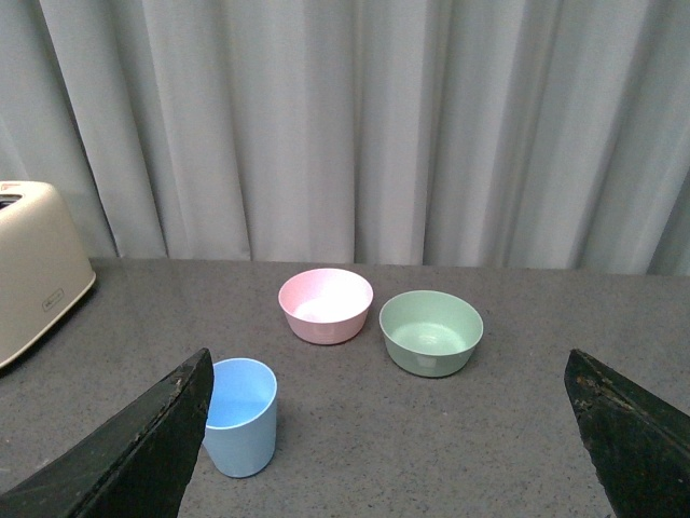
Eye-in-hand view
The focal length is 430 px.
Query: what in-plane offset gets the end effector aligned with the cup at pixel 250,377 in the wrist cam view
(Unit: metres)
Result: Left: 0.10 m, down: 0.22 m
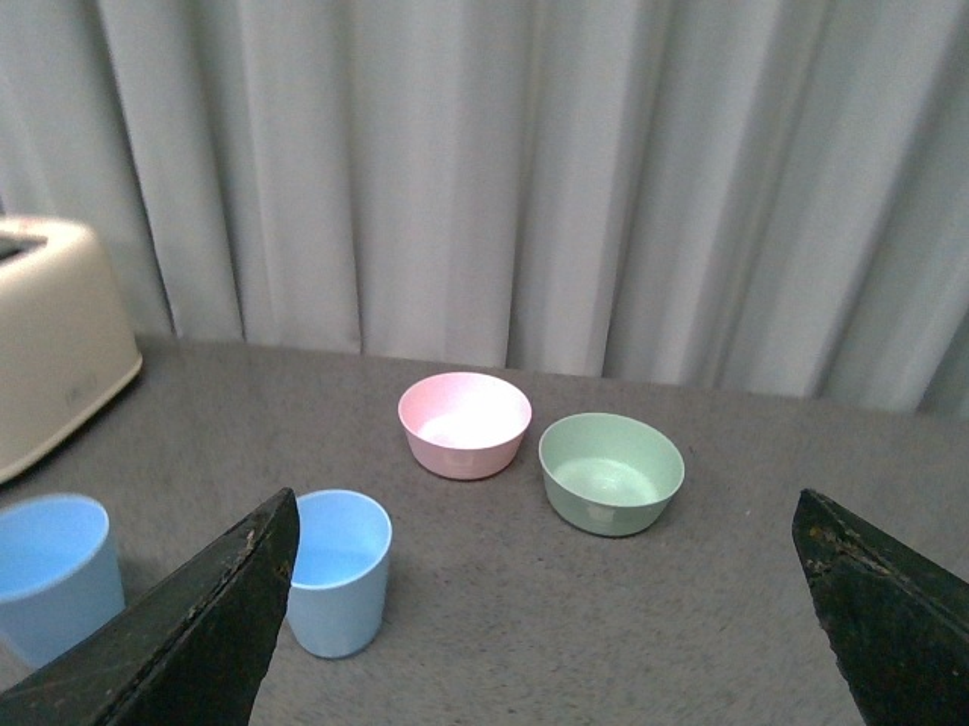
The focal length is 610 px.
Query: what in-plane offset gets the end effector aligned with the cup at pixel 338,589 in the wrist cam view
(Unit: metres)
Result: Left: 0.09 m, down: 0.20 m
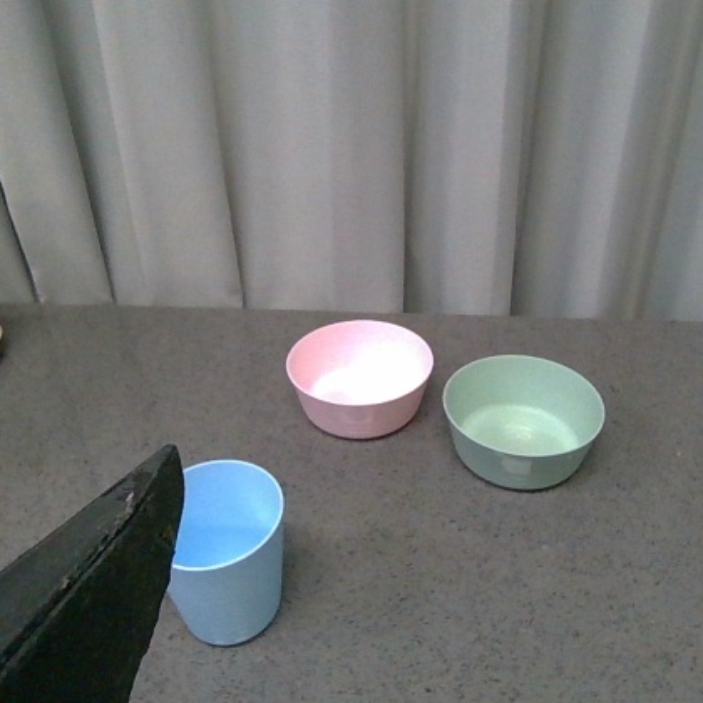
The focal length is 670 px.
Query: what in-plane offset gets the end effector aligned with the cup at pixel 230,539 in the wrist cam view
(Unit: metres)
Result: Left: 0.11 m, down: 0.26 m
